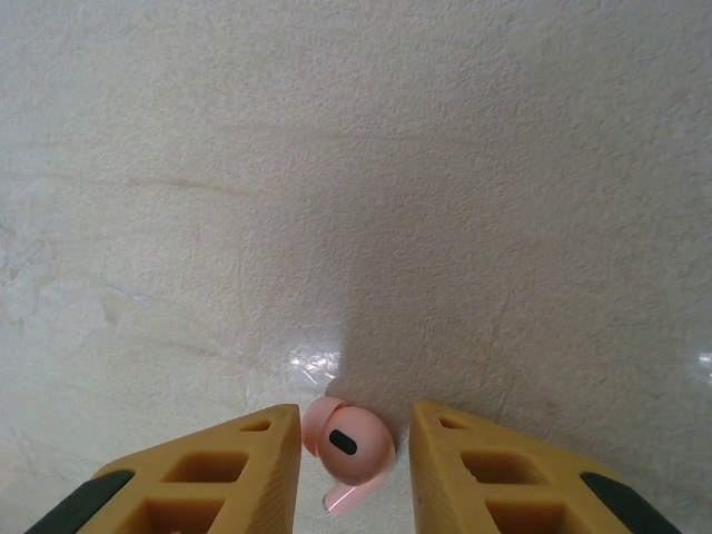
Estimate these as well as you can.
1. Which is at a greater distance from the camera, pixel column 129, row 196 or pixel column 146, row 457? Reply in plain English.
That would be pixel column 129, row 196.
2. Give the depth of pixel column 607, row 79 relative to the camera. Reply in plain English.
I'd say 0.065 m.
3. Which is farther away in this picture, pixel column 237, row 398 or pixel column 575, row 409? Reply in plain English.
Pixel column 237, row 398 lies farther out.
